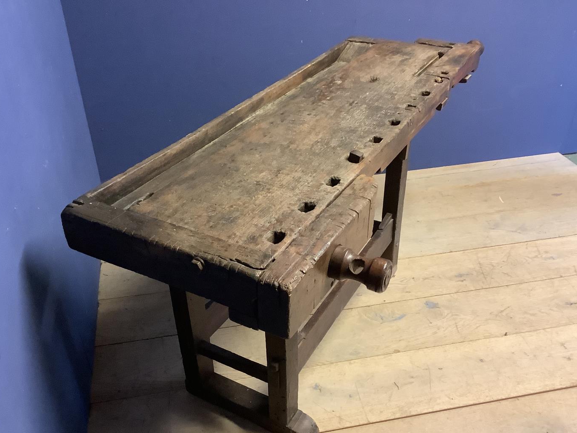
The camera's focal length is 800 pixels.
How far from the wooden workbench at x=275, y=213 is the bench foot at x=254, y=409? 88 cm
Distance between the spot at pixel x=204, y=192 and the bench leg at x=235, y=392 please 87 cm
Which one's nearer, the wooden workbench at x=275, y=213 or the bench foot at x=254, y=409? the wooden workbench
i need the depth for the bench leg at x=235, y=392 301 cm
